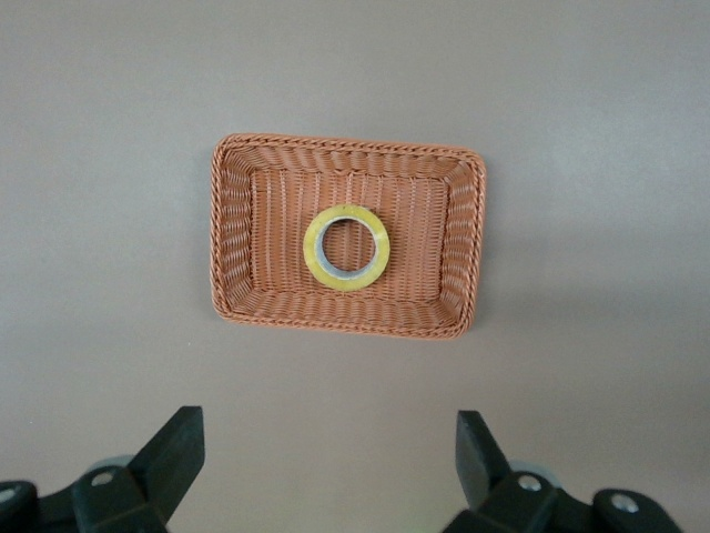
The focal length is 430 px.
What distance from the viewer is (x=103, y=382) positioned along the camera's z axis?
65.0cm

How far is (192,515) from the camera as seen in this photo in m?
0.68

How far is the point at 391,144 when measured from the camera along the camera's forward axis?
530mm

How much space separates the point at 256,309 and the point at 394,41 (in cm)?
40.2

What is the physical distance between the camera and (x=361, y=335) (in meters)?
0.62

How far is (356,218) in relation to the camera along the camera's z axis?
0.55 metres

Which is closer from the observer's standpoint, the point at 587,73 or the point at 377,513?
the point at 587,73

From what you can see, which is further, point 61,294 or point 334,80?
point 61,294

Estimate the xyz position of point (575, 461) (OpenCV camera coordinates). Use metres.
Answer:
(0.324, 0.284, 0.638)

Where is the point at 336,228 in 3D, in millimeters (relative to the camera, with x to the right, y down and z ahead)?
(-30, -60, 603)

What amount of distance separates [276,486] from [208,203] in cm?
44.1

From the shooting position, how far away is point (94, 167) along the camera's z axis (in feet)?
1.99

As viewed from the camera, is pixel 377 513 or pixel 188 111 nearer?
pixel 188 111

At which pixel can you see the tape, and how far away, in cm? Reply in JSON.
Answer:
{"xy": [346, 248], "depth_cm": 60.7}

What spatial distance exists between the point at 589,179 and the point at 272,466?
2.044ft

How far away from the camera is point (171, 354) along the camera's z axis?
640mm

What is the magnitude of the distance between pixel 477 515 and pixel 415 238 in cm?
52.4

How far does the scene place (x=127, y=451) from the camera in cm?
66.5
